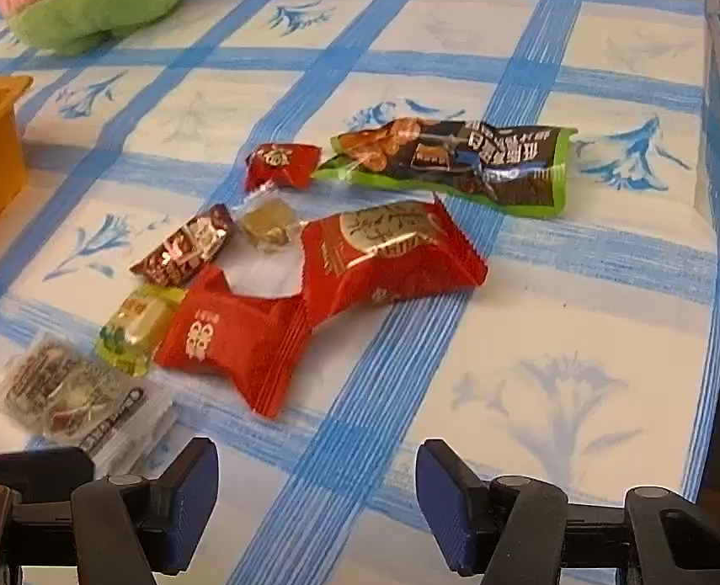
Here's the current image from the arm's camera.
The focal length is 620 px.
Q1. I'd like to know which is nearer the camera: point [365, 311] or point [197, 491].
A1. Point [197, 491]

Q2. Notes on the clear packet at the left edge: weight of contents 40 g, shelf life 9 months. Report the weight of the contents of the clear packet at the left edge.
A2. 40 g

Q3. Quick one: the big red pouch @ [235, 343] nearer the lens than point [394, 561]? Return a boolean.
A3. False

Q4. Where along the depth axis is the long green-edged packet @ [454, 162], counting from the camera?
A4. About 25.6 cm

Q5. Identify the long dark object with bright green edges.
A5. It is a sealed food packet with a picture of food and pale writing on it.

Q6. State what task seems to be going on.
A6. Probably picking up or sorting wrapped snacks.

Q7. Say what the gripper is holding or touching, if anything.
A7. Nothing; the jaws are open and empty.

